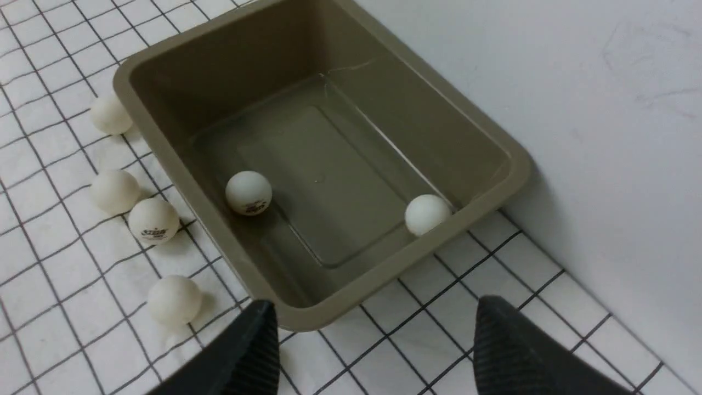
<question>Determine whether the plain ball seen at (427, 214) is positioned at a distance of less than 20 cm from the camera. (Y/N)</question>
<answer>N</answer>
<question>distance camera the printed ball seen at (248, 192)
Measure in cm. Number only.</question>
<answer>43.0</answer>
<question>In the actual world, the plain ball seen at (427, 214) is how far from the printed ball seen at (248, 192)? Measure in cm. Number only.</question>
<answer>15.4</answer>
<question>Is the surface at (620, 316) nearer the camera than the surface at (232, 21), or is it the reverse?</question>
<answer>surface at (620, 316)</answer>
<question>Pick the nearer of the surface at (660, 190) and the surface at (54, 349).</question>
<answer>surface at (660, 190)</answer>
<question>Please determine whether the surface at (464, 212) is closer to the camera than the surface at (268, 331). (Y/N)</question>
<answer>N</answer>
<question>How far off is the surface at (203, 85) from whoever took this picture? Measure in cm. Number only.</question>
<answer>47.8</answer>
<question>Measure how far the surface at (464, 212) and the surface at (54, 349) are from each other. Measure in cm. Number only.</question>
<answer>34.2</answer>
